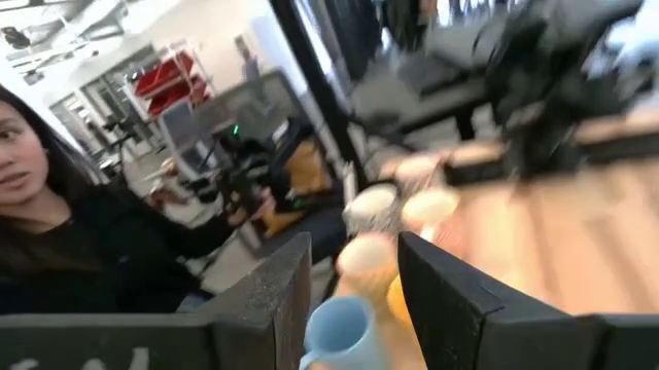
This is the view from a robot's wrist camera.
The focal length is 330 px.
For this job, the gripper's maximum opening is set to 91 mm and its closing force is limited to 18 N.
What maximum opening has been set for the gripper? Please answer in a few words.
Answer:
91 mm
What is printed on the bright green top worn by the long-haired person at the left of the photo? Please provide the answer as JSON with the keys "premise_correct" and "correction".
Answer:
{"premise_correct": false, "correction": "The top worn by the person at the left is black, not bright green."}
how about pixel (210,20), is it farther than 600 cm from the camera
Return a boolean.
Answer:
False
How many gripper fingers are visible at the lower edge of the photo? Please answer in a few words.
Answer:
Two gripper fingers
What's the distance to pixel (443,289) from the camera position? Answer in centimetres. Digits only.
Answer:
7.5
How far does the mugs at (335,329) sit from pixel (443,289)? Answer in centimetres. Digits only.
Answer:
40.0
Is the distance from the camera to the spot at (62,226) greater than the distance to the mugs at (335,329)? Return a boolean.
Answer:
True
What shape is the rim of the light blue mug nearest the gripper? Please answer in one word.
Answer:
Round
